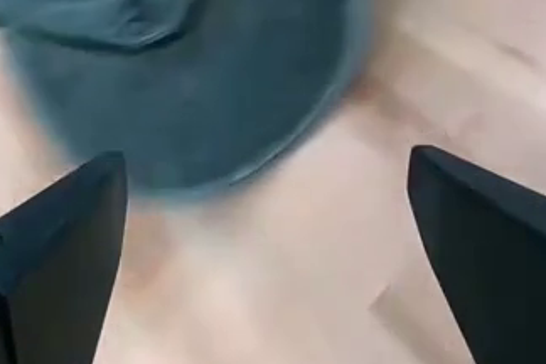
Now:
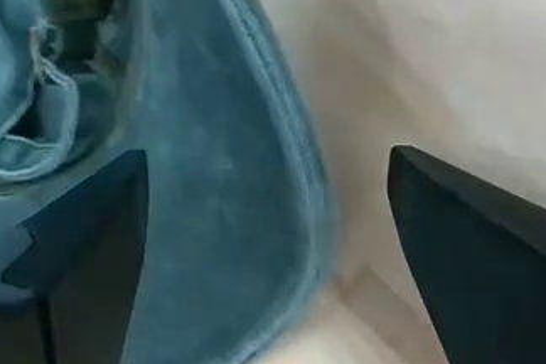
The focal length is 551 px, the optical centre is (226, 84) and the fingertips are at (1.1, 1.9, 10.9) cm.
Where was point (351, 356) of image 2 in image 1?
[362, 133]
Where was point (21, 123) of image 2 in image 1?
[135, 17]
